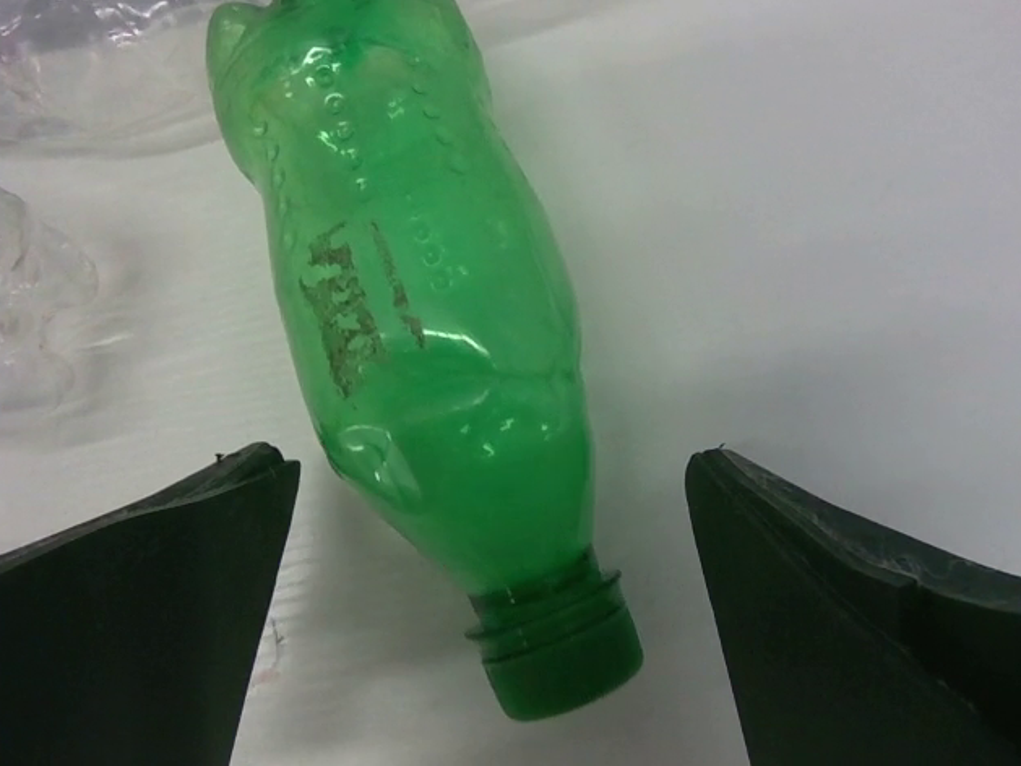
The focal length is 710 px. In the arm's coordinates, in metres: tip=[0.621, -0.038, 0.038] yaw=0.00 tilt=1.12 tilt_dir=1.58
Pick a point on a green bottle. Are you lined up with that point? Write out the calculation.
Green bottle: at (419, 270)
Where the gripper would land if it went straight down: (488, 461)
Offset right in the picture ≈ -0.012 m
Offset up in the picture ≈ 0.031 m
Picture right, in the arm's axes = (cos(yaw), sin(yaw)) = (cos(0.00), sin(0.00)) = (1.000, 0.000)
Picture up, in the arm's axes = (-sin(yaw), cos(yaw)) = (0.000, 1.000)
Move = offset right · picture right + offset up · picture up = -0.012 · (1.000, 0.000) + 0.031 · (0.000, 1.000) = (-0.012, 0.031) m
Goal = tip + move = (0.621, -0.038) + (-0.012, 0.031) = (0.609, -0.007) m
Distance to move = √((-0.012)² + 0.031²) = 0.033 m
Lined up (within 0.02 m)? 0.033 ≥ 0.02, so no
